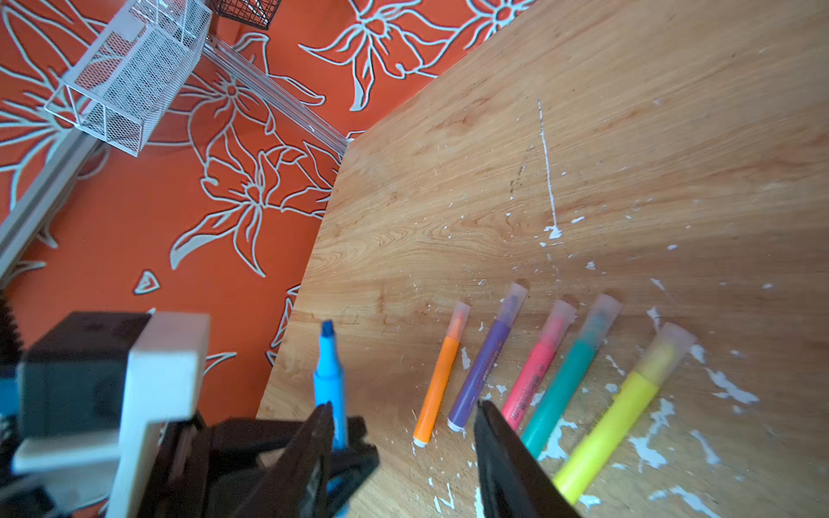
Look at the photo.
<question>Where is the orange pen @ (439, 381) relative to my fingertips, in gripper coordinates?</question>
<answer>1.4 in right, then 5.9 in down, then 5.5 in forward.</answer>
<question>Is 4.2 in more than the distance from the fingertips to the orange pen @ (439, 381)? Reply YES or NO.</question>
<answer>NO.</answer>
